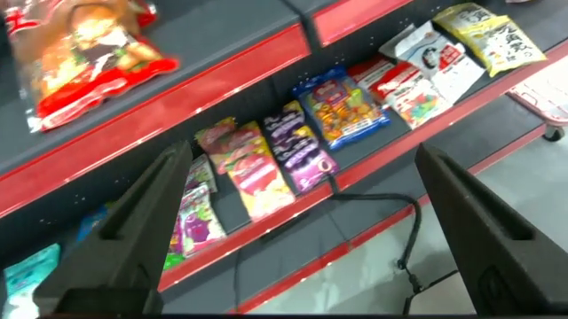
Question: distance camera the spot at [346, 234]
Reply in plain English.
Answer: The spot at [346, 234] has a depth from the camera of 40.4 inches.

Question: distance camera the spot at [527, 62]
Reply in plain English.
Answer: The spot at [527, 62] has a depth from the camera of 28.8 inches.

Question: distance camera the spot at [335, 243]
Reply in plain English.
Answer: The spot at [335, 243] has a depth from the camera of 40.1 inches.

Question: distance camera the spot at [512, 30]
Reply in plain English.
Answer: The spot at [512, 30] has a depth from the camera of 31.2 inches.

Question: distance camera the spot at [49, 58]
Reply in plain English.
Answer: The spot at [49, 58] has a depth from the camera of 13.1 inches.

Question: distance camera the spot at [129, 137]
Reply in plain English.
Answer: The spot at [129, 137] has a depth from the camera of 13.8 inches.

